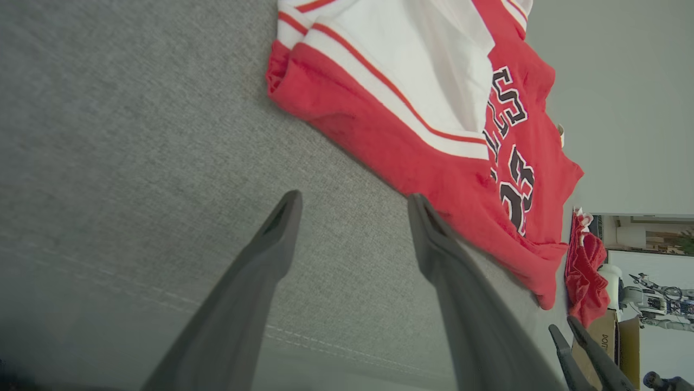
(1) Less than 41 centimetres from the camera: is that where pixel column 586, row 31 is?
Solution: no
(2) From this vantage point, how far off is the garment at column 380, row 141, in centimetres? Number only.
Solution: 15
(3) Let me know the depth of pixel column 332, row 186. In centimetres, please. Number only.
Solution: 14
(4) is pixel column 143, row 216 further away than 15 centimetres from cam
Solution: no
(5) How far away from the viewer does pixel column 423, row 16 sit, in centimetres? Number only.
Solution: 16
